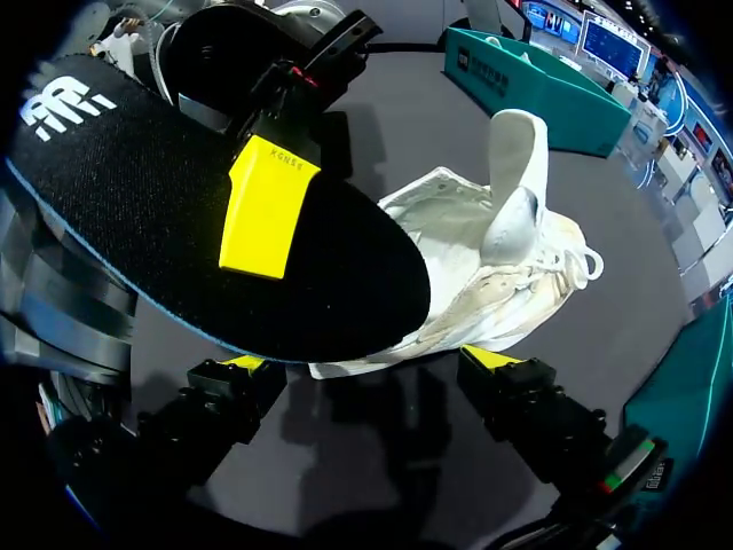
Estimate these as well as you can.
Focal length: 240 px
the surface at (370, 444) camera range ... 15.6 cm
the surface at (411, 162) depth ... 29.5 cm
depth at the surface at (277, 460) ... 14.8 cm
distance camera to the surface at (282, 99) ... 7.6 cm
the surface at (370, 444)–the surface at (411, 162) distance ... 31.4 cm
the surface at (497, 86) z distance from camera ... 30.2 cm
